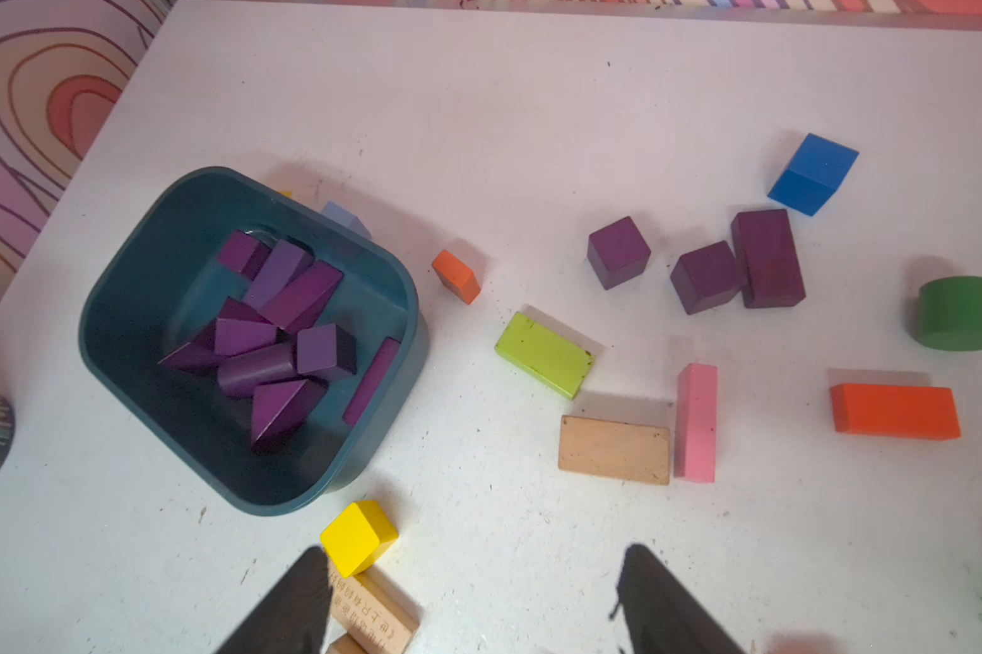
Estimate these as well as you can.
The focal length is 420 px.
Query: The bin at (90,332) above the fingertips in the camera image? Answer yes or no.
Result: yes
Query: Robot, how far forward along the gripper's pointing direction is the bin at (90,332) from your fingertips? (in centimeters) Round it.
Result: 21 centimeters
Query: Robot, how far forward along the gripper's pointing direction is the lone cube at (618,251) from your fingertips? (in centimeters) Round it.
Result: 21 centimeters
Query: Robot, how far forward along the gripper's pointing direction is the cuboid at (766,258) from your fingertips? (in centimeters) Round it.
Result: 20 centimeters
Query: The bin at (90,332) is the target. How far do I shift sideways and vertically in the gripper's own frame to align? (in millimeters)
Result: left 281 millimeters and down 52 millimeters
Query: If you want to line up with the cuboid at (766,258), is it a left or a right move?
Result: right
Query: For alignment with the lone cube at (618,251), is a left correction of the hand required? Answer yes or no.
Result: no
